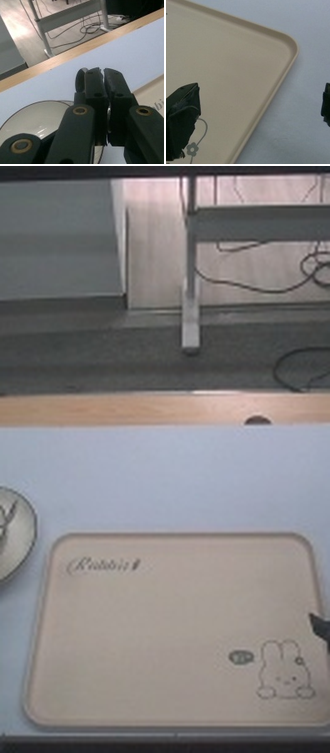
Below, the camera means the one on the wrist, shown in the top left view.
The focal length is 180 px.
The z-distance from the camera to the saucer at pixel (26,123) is 27.3 centimeters.
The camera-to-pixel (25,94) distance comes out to 43.4 centimeters.
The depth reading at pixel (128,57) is 46.0 centimeters.
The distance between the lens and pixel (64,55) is 59.0 centimeters.
